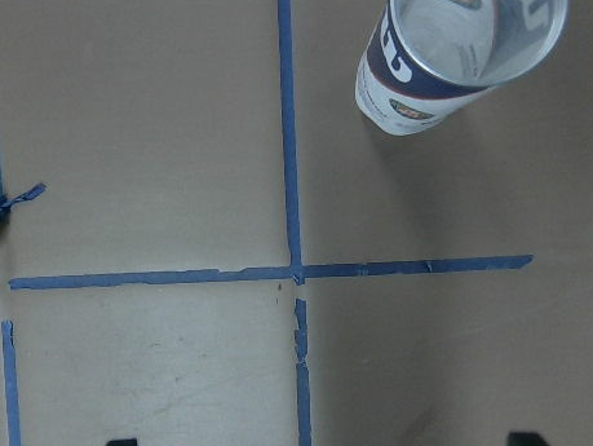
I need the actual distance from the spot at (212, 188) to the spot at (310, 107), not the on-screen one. Roughly 0.100 meters.
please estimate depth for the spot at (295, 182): Roughly 0.476 meters.
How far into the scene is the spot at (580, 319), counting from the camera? Roughly 0.479 meters.
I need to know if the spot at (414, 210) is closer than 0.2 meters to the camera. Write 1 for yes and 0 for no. 0
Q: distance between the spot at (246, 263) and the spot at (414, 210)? Roughly 0.140 meters.
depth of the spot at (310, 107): Roughly 0.474 meters.
